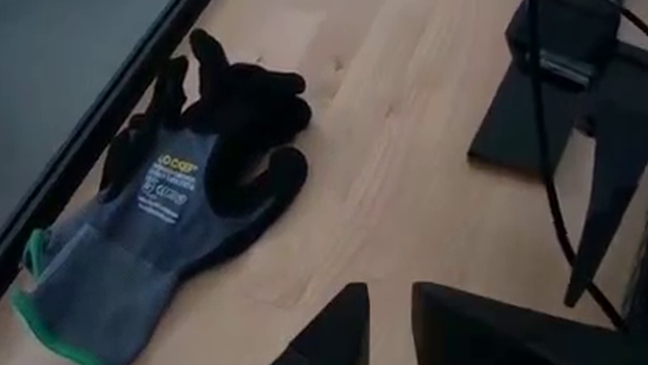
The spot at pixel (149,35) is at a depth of 17.3 in.
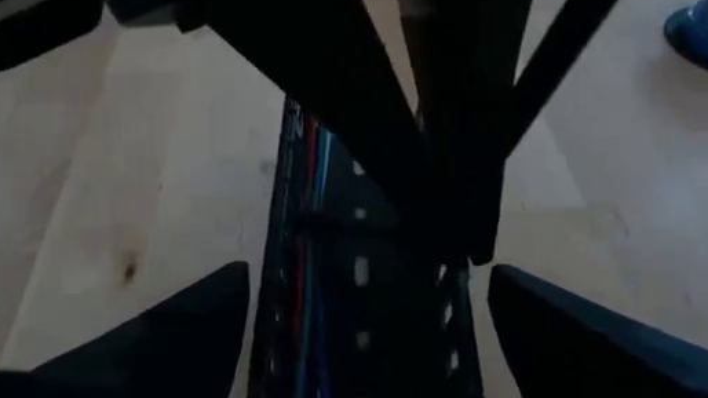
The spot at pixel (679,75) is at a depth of 9.1 in.
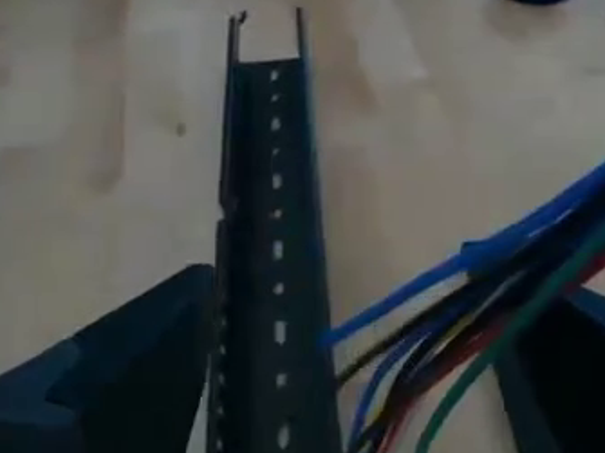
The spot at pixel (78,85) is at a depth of 16.7 in.
